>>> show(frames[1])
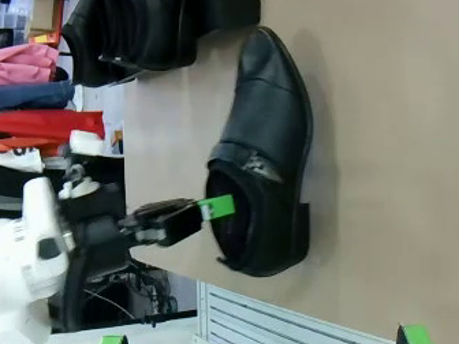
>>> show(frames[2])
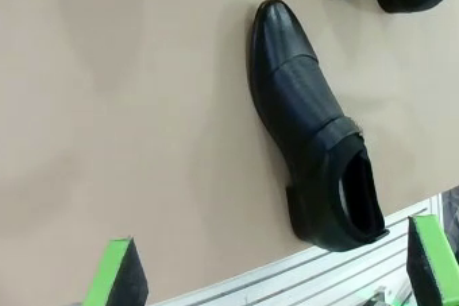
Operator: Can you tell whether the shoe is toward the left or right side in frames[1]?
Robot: Left
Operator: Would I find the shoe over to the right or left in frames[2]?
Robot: Right
